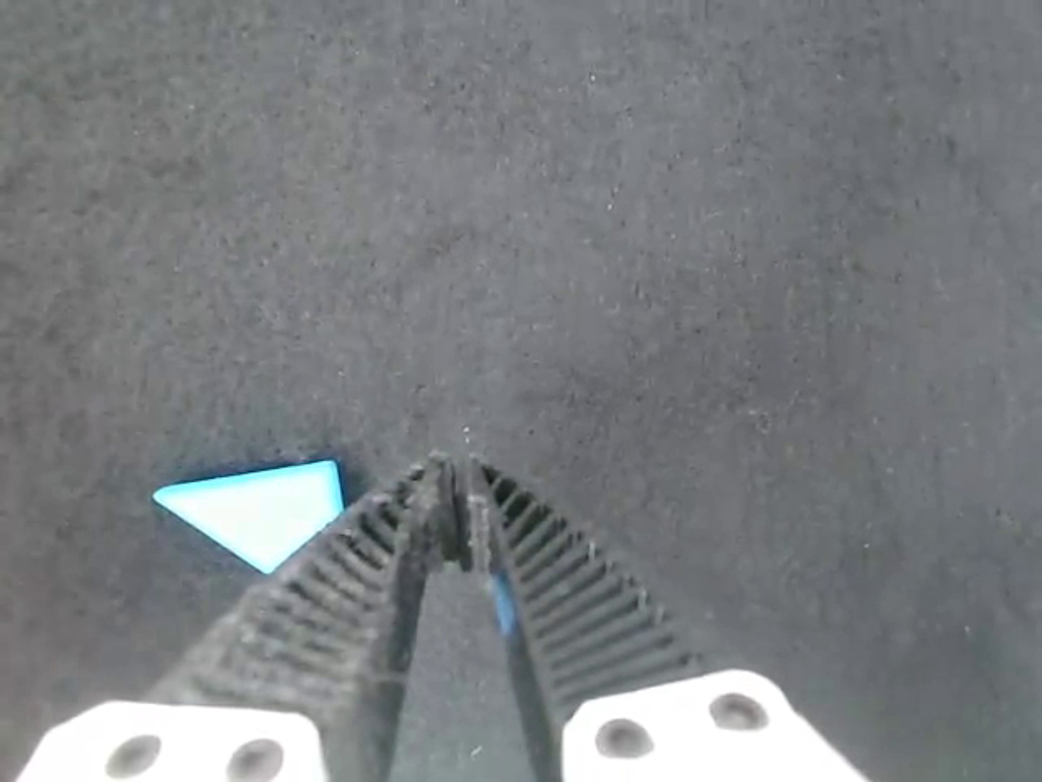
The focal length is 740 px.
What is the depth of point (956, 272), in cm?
17.3
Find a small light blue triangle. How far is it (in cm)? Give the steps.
Position in the image: (262, 514)
Edges: (244, 475), (259, 570)
Apparent size = sqrt((259 - 244)**2 + (570 - 475)**2) = 96 px
Real size ~ 1.9 cm
Distance = focal length * real size / apparent size = 740 * 1.9 / 96 = 14.6 cm
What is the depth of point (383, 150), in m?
0.159
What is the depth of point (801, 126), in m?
0.168
